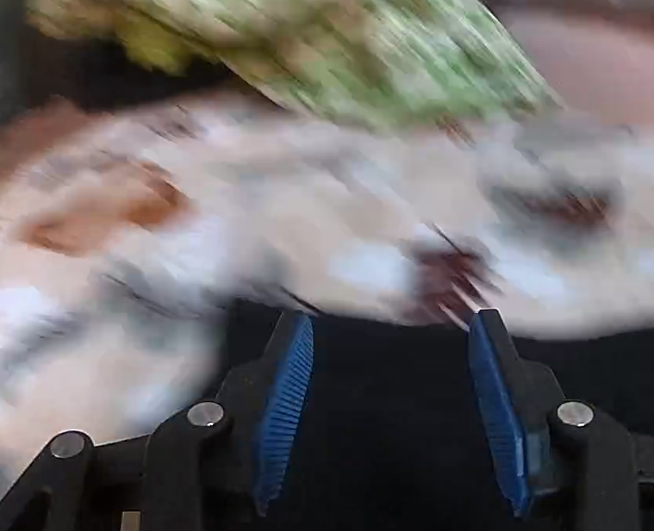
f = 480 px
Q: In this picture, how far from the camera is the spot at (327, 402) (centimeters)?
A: 21.9 cm
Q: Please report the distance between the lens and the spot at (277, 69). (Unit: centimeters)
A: 55.2 cm
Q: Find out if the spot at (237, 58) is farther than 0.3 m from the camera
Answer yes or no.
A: Yes
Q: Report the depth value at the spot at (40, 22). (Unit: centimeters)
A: 49.2 cm
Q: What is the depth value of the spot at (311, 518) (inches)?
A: 6.9 in
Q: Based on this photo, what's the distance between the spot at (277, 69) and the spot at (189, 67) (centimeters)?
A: 11.8 cm
